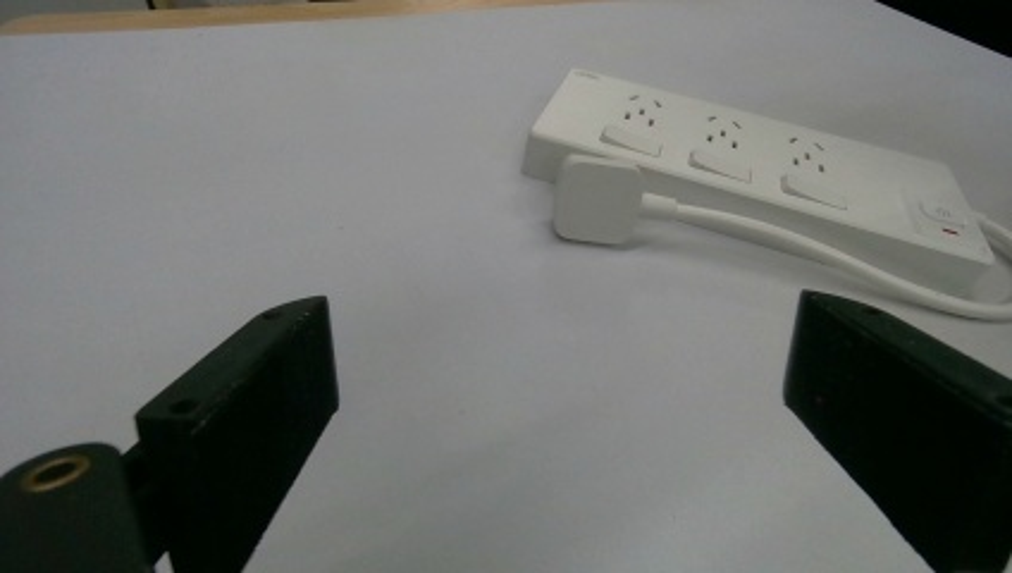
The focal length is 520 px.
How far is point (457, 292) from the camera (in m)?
0.211
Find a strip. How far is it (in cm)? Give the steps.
Position in the image: (764, 168)
Edge pixels: (529, 143), (994, 259)
Size in pixels = √((994 - 529)² + (259 - 143)²) = 479 px
True size ≈ 21.3 cm
Distance from the camera = focal length · true size / size in pixels = 520 · 21.3 / 479 = 23.1 cm
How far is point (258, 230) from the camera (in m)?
0.223
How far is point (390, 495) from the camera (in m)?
0.152
